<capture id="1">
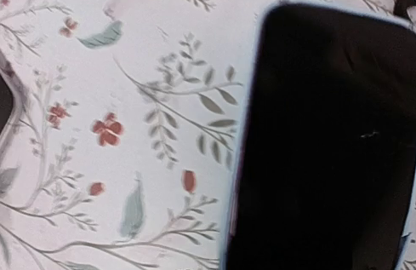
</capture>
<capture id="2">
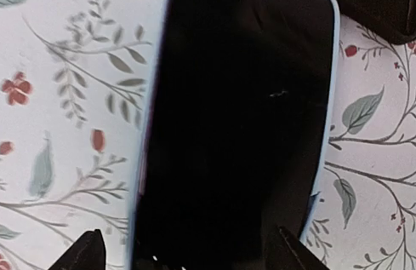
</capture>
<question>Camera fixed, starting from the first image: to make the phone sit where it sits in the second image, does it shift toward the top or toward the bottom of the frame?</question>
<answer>toward the top</answer>
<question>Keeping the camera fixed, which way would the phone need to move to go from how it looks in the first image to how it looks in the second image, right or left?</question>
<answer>left</answer>
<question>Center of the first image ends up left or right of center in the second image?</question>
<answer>left</answer>
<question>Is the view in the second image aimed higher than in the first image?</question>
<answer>no</answer>
